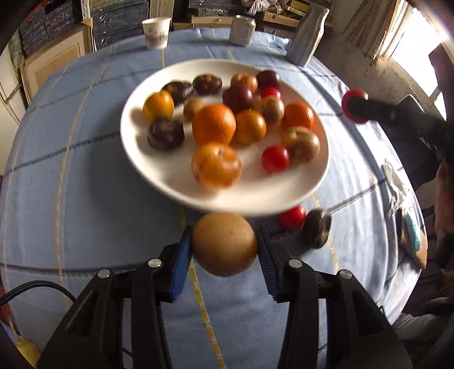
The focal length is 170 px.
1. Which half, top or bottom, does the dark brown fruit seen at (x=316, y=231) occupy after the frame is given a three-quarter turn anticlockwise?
Bottom
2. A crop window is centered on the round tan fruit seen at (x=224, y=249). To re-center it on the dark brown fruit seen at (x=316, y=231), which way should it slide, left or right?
Right
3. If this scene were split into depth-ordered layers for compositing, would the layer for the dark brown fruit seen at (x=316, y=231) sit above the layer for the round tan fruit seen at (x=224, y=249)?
No
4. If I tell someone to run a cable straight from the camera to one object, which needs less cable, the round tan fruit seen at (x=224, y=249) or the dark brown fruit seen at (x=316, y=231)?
The round tan fruit
